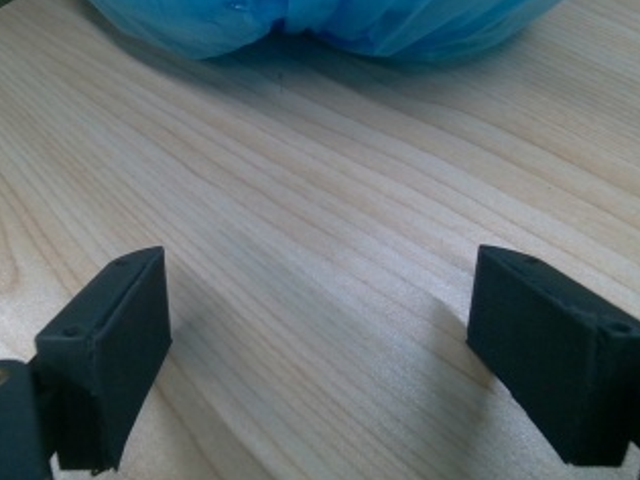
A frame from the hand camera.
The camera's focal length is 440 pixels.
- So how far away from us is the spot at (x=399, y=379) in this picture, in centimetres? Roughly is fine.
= 10
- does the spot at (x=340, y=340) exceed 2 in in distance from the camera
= Yes
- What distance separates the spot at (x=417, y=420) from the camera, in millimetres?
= 98
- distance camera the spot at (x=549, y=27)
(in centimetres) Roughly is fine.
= 17
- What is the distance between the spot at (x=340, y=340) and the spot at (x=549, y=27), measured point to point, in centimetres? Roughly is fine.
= 15
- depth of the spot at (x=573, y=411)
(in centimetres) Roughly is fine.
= 7
